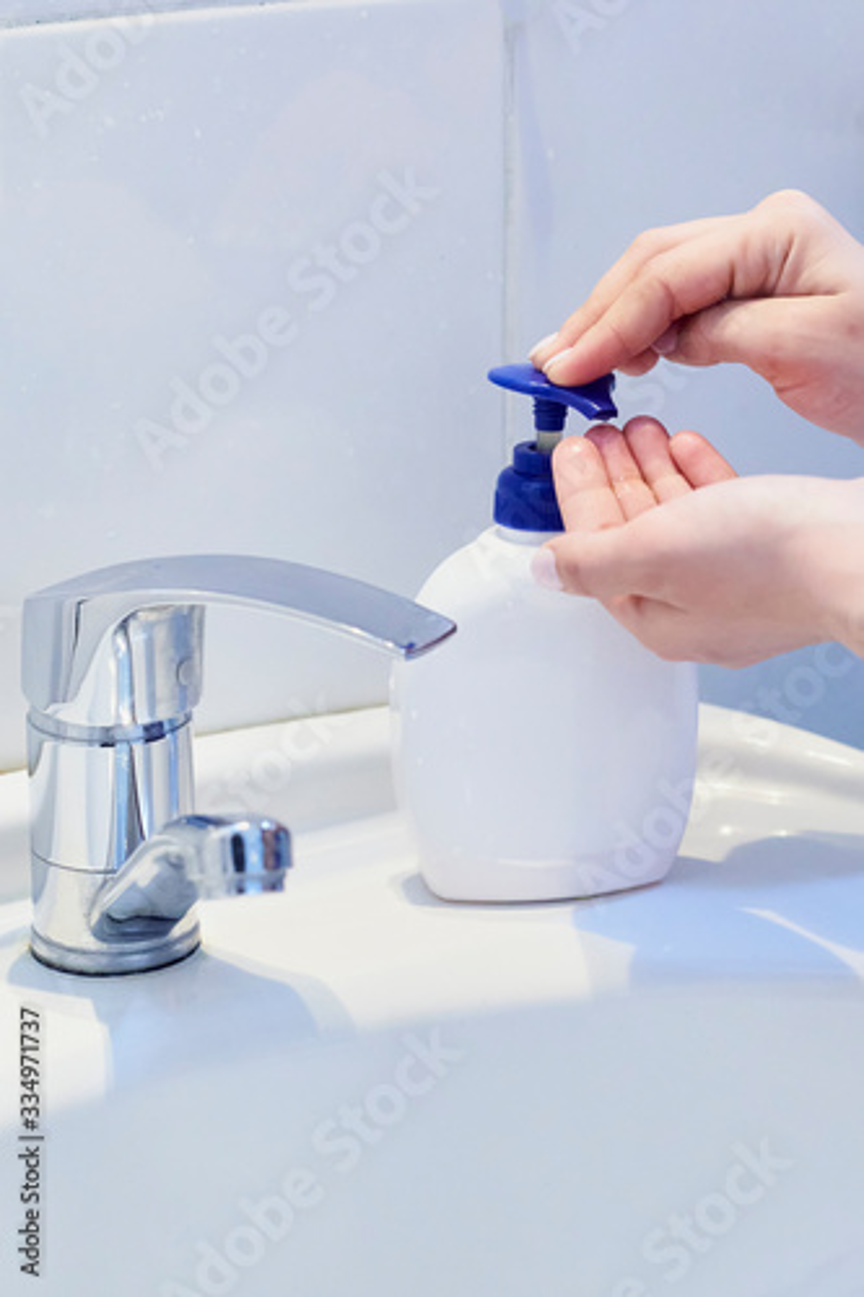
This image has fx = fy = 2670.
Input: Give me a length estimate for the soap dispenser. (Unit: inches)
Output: About 6.6 inches
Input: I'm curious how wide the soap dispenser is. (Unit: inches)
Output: About 3.8 inches
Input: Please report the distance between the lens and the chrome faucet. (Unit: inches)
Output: About 30.6 inches
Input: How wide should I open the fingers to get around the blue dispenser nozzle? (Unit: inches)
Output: About 1.6 inches
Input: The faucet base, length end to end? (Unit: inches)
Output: About 1.9 inches
